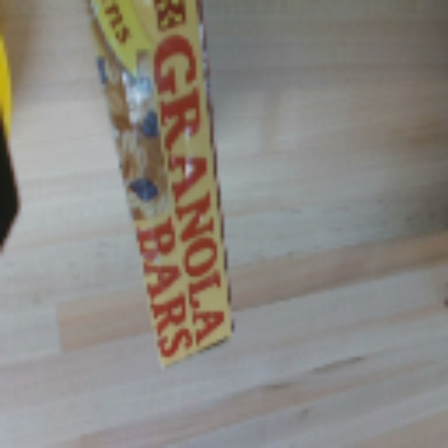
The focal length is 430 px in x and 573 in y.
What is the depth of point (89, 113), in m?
0.27
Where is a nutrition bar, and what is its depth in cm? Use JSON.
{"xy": [173, 183], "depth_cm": 15.7}
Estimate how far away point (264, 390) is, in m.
0.42
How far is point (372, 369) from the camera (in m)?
0.46
